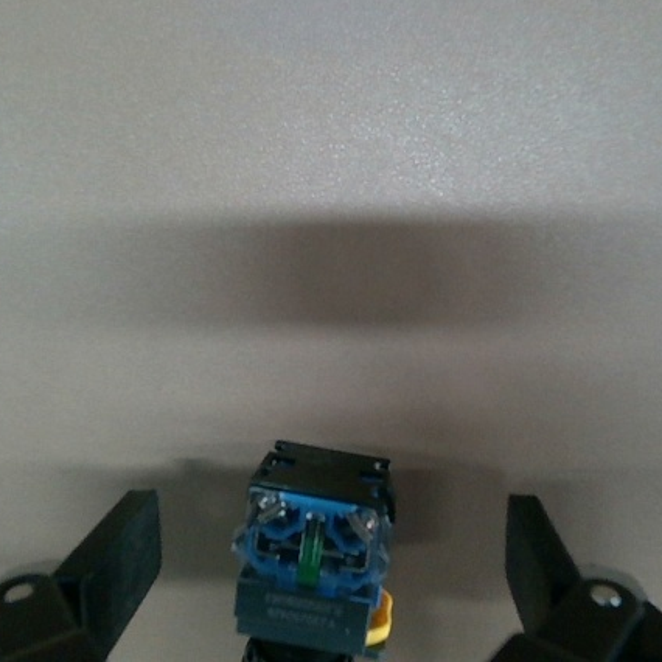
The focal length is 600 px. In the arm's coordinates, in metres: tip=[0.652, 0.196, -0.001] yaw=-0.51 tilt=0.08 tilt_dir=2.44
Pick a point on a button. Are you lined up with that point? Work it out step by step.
Button: pixel (313, 550)
Going straight down, the gripper lands at: (338, 510)
Error right in the picture ~ -0.003 m
Error up in the picture ~ 0.003 m
Picture right, in the arm's axes = (cos(yaw), sin(yaw)) = (cos(-0.51), sin(-0.51)) = (0.873, -0.488)
Picture up, in the arm's axes = (-sin(yaw), cos(yaw)) = (0.488, 0.873)
Move = error right * picture right + error up * picture up = -0.003 * (0.873, -0.488) + 0.003 * (0.488, 0.873) = (-0.001, 0.004) m
Target = tip + move = (0.652, 0.196) + (-0.001, 0.004) = (0.651, 0.200) m
Length of the move = sqrt((-0.001)**2 + 0.004**2) = 0.004 m
Lined up (within 0.02 m)? 0.004 < 0.02, so yes
